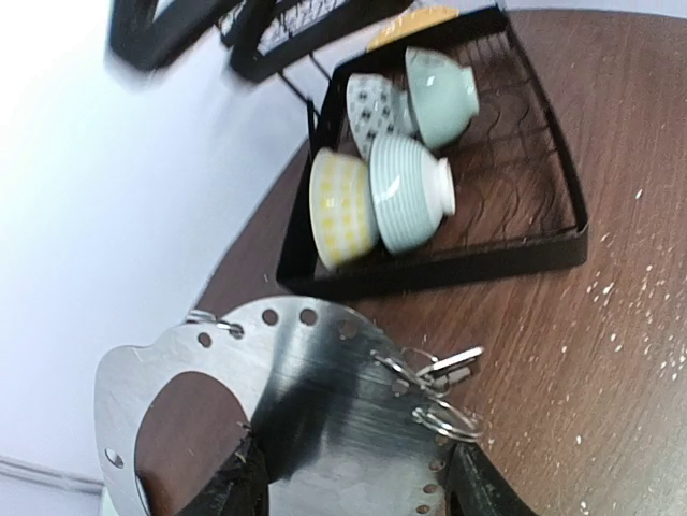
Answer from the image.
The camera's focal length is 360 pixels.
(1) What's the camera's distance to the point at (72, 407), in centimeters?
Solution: Depth: 45 centimeters.
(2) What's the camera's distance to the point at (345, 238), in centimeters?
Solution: Depth: 32 centimeters.
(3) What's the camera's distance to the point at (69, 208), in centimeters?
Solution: Depth: 39 centimeters.
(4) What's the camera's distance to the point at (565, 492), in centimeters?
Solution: Depth: 20 centimeters.
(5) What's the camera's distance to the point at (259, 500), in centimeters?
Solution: Depth: 8 centimeters.
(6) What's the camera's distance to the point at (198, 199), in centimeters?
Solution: Depth: 52 centimeters.
